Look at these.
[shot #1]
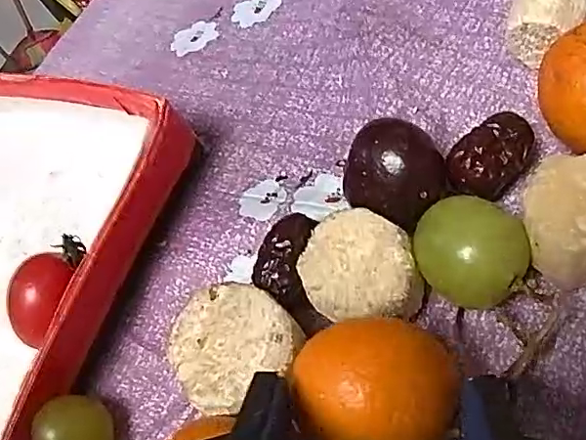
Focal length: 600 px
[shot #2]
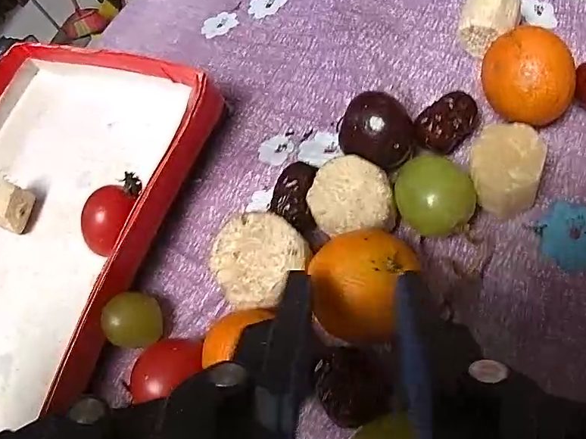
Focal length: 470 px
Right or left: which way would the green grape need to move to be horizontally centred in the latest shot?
Left
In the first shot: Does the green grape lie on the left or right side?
Right
